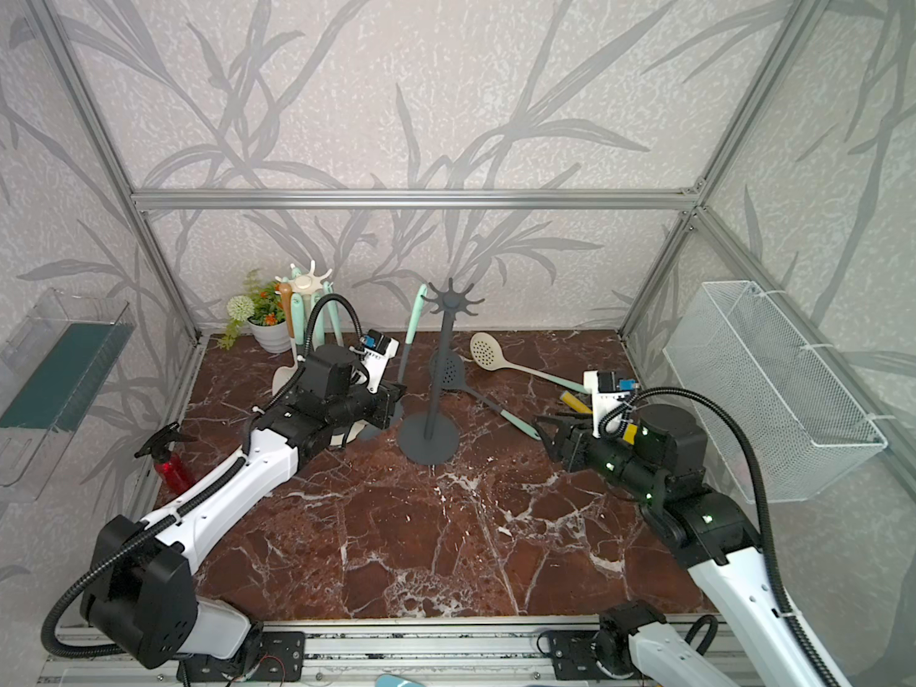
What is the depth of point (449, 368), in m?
1.123
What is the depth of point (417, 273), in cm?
113.5
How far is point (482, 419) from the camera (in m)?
1.055
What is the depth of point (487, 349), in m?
1.168
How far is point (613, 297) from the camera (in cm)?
119.3
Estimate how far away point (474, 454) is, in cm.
99.9
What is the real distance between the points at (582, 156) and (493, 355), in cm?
48.2
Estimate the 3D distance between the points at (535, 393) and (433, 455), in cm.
30.8
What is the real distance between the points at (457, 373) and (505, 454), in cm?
23.3
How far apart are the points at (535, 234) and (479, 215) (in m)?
0.143
